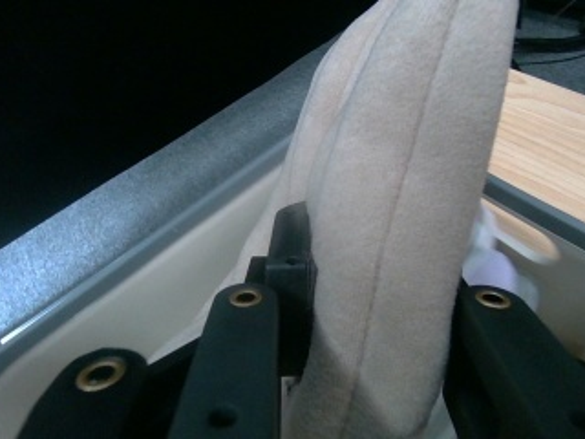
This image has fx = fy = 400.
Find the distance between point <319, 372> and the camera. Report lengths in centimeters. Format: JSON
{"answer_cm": 7.8}

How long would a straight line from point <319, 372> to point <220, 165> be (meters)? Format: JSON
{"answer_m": 1.337}

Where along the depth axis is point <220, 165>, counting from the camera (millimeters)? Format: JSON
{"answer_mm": 1374}

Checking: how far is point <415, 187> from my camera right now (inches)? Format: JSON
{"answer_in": 2.9}

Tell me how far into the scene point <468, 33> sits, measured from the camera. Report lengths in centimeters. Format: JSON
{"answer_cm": 7.1}

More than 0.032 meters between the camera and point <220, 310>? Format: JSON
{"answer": true}

